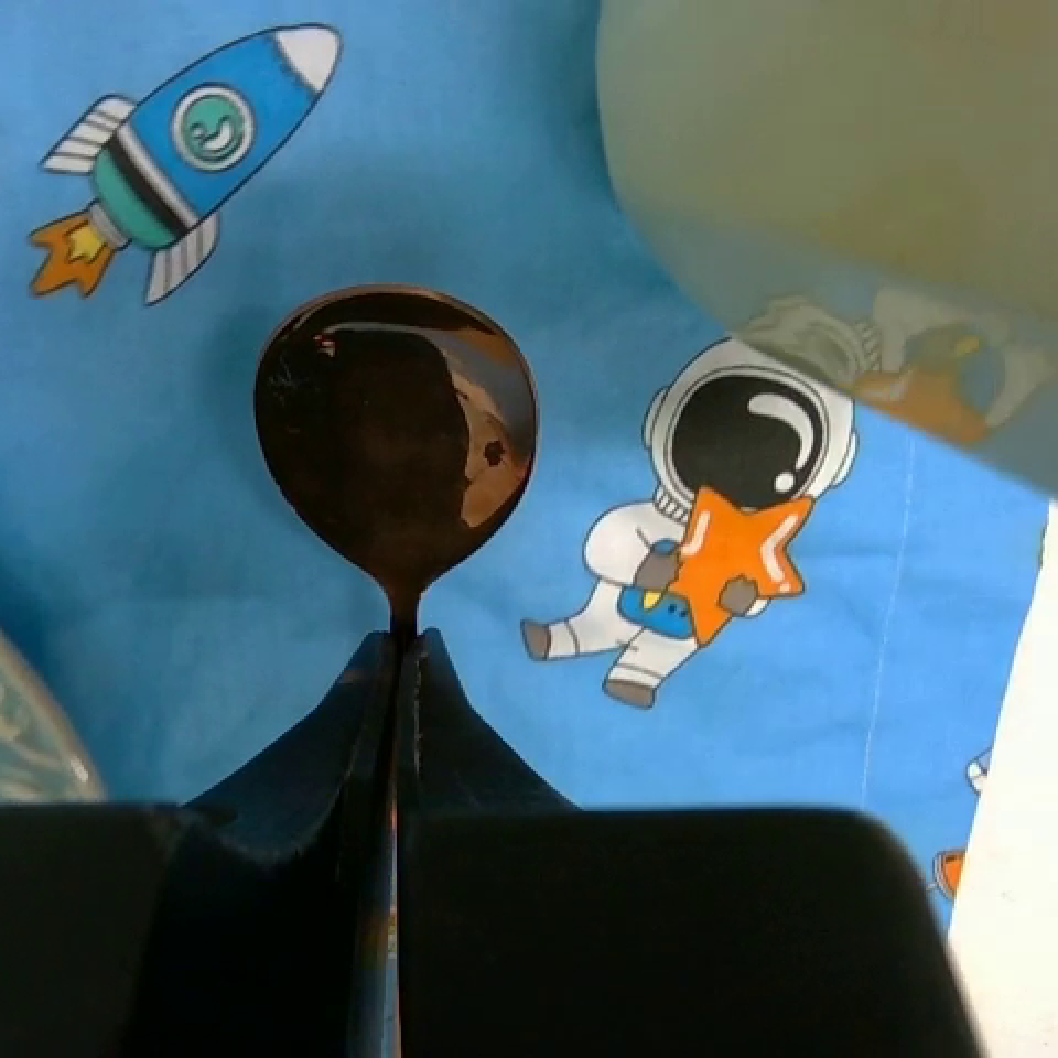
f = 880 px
Query: Determine whether the spoon is wider than 6 centimetres. True or false?
Result: False.
Query: Say which is nearer to the lens: the spoon or the blue cloth.
Result: Going with the spoon.
Query: distance from the spoon @ (395, 395) to the blue cloth @ (58, 441)?
Result: Just about 6.4 centimetres.
